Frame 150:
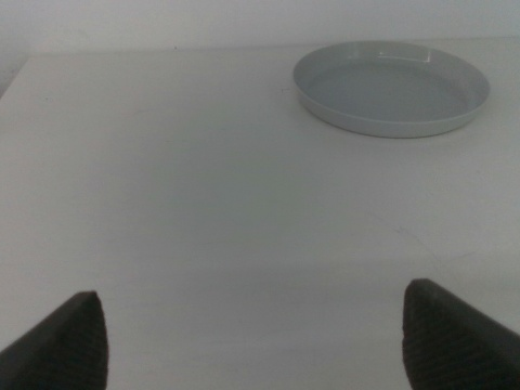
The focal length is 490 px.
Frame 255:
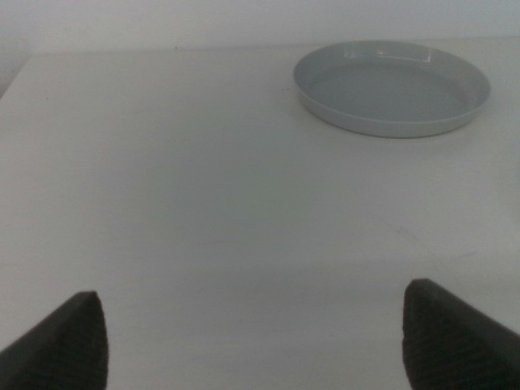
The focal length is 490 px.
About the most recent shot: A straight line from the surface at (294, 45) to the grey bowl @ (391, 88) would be 6in long.
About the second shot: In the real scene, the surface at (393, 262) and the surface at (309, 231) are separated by 2in, point to point.
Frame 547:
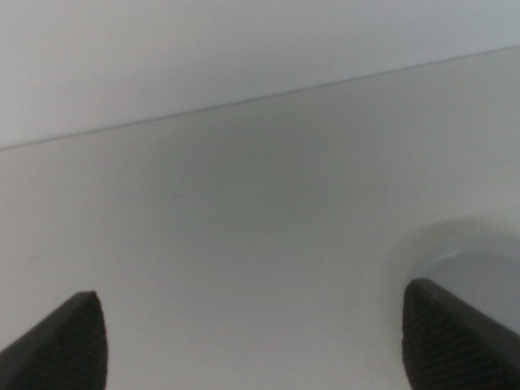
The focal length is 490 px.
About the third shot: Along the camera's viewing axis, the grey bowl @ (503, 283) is 19in out.
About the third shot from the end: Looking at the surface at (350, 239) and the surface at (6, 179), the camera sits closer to the surface at (350, 239).
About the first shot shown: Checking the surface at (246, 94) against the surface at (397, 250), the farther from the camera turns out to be the surface at (246, 94).
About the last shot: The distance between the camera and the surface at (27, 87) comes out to 20in.
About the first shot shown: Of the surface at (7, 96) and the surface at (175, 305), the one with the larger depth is the surface at (7, 96).
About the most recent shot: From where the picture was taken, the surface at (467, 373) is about 4in away.
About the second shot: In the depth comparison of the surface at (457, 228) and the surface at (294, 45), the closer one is the surface at (457, 228).
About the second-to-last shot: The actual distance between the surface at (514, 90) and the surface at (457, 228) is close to 10in.
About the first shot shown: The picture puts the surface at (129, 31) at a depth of 23in.
